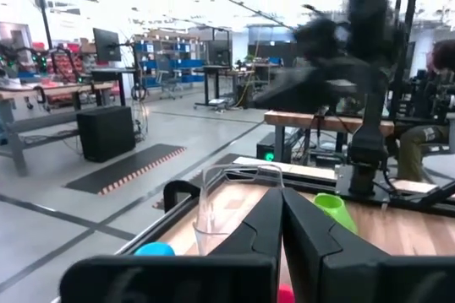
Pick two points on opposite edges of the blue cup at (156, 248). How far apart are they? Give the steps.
True size ≈ 5.5 cm
Edge pixels: (138, 248), (172, 248)
Apparent size = 172 − 138 = 34 px
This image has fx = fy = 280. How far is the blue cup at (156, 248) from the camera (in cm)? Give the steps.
Distance from the camera = focal length × true size ÷ apparent size = 280 × 5.5 ÷ 34 = 45.3 cm
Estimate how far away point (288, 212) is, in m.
0.09
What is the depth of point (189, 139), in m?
4.13
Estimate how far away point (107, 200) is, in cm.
238.6
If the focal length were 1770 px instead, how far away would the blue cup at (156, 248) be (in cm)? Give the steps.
Distance from the camera = focal length × true size ÷ apparent size = 1770 × 5.5 ÷ 34 = 286.3 cm
